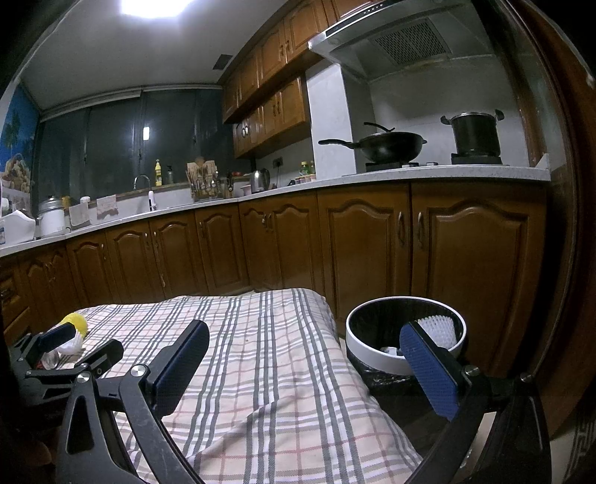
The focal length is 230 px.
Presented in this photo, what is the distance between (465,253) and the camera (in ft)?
1.95

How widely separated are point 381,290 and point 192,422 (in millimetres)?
813

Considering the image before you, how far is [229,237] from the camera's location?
1734 millimetres

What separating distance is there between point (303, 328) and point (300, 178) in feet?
4.63

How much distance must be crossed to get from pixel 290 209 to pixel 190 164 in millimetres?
1285

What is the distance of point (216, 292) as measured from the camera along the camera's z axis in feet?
5.61

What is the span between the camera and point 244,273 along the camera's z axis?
184.7cm

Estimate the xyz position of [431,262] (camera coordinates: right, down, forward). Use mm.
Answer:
(432, 23, 695)

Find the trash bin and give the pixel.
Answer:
(352, 335)

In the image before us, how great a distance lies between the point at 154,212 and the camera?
1.35 meters

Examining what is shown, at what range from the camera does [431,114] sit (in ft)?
3.20

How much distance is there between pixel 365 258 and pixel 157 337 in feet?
2.54

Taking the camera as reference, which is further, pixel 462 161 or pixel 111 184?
pixel 111 184

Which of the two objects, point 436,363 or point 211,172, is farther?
point 211,172

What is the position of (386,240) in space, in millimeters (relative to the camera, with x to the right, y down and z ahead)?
(305, -55, 810)

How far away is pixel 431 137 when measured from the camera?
1.03 m

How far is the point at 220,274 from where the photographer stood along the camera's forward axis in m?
1.72

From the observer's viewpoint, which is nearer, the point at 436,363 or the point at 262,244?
the point at 436,363
